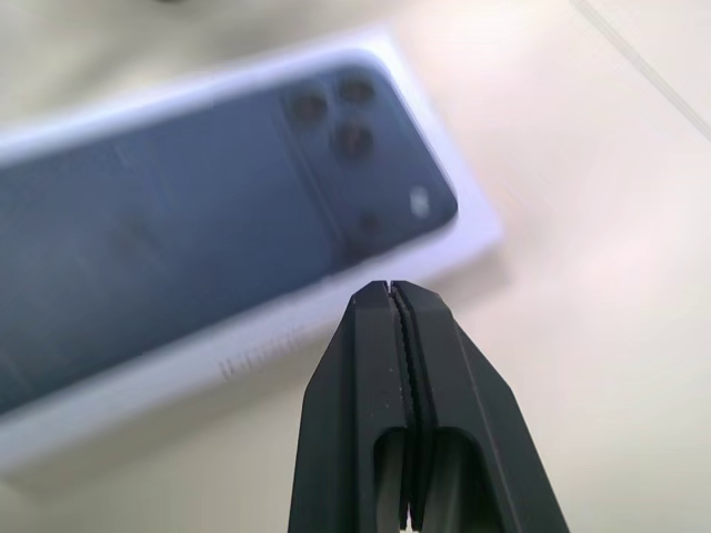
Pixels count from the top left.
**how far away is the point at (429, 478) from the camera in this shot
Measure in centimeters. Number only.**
6.2

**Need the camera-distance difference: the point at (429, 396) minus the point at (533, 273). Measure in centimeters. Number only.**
-10.0

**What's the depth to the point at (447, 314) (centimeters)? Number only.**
7.7

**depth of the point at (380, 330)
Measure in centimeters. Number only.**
7.3

